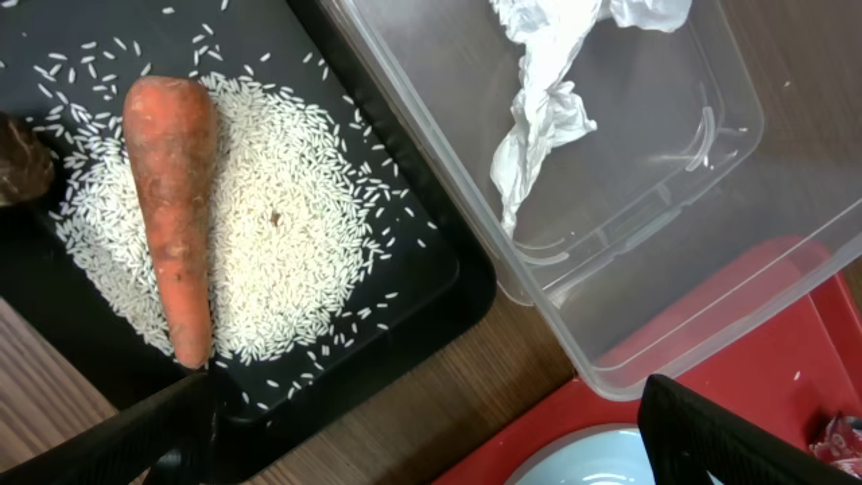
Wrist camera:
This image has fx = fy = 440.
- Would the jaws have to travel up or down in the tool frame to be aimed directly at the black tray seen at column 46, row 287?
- down
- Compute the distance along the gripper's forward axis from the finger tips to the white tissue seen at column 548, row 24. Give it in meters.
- 0.157 meters
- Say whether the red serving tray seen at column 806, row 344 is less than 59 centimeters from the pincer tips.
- yes
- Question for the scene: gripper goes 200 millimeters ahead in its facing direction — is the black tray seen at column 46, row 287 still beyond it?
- no
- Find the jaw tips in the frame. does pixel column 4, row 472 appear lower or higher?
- lower
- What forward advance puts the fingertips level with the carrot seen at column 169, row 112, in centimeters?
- 11.9 centimeters
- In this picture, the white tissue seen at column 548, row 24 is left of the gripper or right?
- right
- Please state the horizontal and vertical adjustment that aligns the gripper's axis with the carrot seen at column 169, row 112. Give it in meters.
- 0.111 meters left; 0.041 meters up
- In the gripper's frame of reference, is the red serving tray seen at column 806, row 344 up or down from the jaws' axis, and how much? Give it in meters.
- 0.126 meters down
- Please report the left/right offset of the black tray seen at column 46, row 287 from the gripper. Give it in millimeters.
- 192 millimeters left
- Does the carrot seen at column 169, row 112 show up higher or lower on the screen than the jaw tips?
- higher
